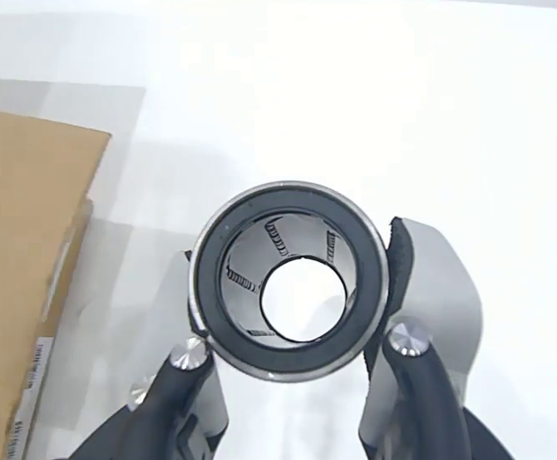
Q1. Determine whether the spot at (234, 164) is positioned at a distance of less than 20 cm from the camera. Reply YES or NO.
A1. NO

Q2. Determine whether the spot at (140, 295) is positioned at a distance of less than 61 cm from the camera. Reply YES or NO.
A2. YES

Q3. Determine whether the spot at (29, 13) is positioned at a distance of less than 18 cm from the camera. Reply YES or NO.
A3. NO

Q4. Determine whether the spot at (529, 416) is positioned at a distance of less than 9 cm from the camera. Reply YES or NO.
A4. NO

Q5. Determine whether the spot at (248, 361) is positioned at a distance of less than 20 cm from the camera. Reply YES or NO.
A5. YES

Q6. Determine whether the spot at (450, 49) is positioned at a distance of less than 10 cm from the camera. Reply YES or NO.
A6. NO

